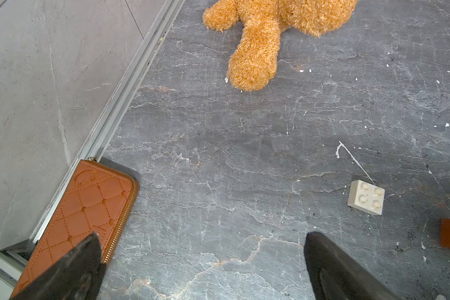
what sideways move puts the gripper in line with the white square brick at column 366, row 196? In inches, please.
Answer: 8.1 in right
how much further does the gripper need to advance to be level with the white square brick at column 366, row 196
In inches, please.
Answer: approx. 5.5 in
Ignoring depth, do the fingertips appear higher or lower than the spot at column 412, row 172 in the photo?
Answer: lower
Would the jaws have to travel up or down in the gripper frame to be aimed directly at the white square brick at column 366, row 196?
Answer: down
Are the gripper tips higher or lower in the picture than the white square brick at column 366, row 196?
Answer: lower
